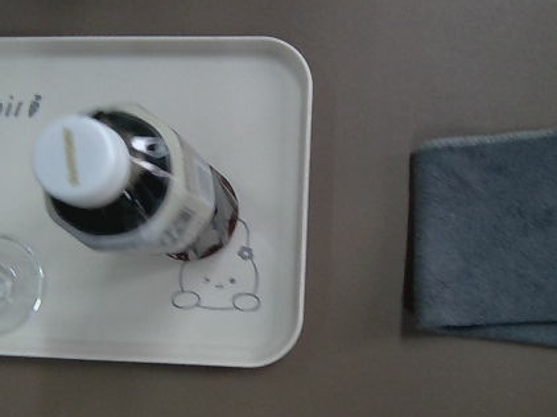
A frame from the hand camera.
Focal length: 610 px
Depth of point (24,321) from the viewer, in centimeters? I'd estimate 41.4 centimeters.
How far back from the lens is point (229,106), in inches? It's roughly 16.8 inches from the lens.
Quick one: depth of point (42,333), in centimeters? I'd estimate 41.3 centimeters.
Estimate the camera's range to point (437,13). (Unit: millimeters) Maybe 427 millimeters.
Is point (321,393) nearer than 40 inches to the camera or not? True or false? True.
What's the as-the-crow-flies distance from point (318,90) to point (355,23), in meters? My estimate is 0.053 meters.
